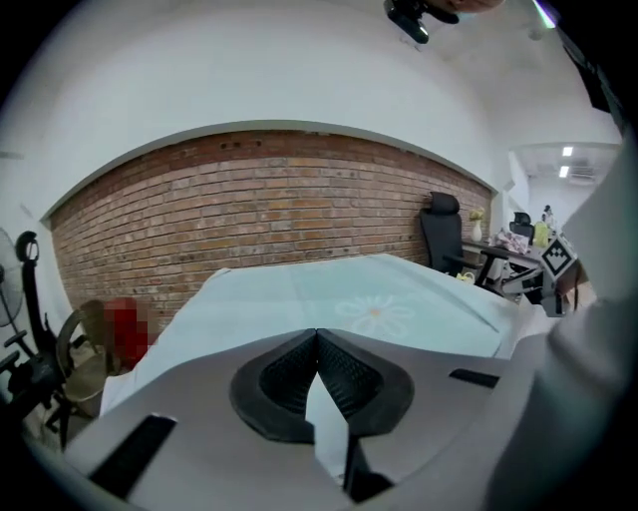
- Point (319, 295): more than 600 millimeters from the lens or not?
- No
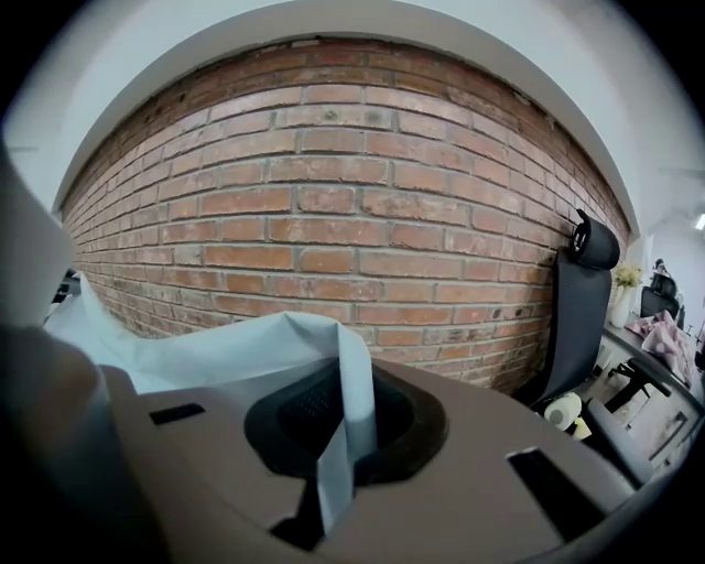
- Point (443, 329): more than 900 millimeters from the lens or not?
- No
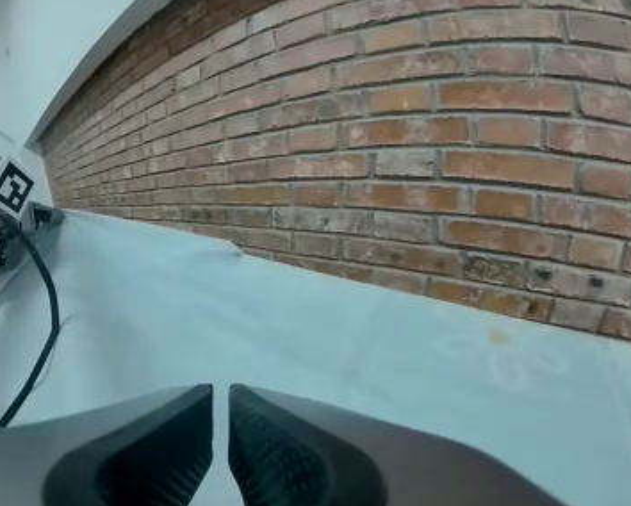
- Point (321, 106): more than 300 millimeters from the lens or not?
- Yes
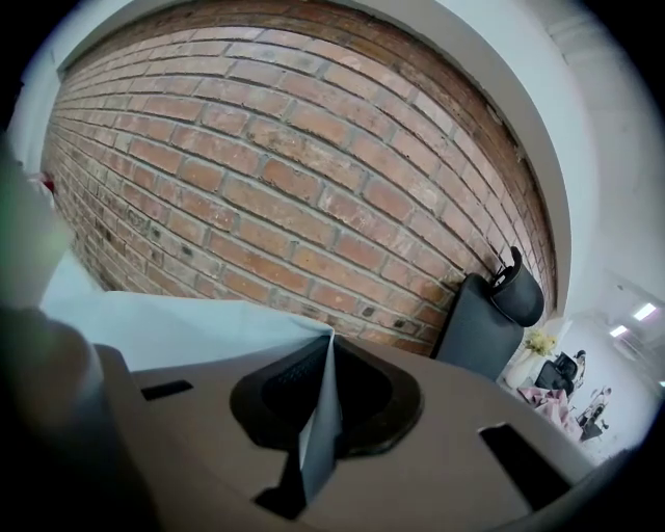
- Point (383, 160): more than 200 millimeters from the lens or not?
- Yes
